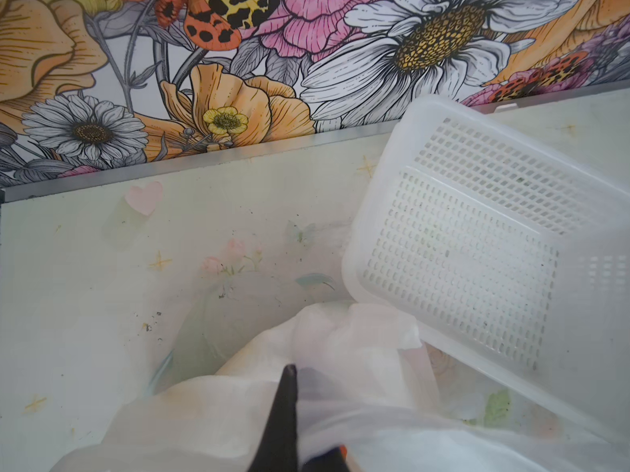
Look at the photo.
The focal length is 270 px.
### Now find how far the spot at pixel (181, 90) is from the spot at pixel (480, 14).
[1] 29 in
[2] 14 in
[2]

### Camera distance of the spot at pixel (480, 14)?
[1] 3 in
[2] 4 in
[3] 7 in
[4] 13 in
[4]

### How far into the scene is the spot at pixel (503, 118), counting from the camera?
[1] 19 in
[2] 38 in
[1]

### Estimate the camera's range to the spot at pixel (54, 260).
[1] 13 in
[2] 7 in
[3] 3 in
[1]

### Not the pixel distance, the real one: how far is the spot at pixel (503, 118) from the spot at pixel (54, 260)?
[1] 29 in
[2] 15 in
[1]

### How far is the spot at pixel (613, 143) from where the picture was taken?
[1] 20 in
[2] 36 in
[1]

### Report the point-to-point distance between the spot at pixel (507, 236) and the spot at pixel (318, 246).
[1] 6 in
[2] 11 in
[2]

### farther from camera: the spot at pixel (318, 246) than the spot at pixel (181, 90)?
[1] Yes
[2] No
[1]

